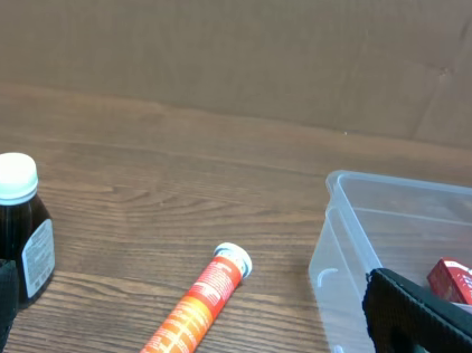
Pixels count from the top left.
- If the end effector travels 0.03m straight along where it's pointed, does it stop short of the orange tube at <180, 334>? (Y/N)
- Y
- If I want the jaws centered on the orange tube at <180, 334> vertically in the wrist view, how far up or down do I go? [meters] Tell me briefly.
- Offset is 0.131m down.
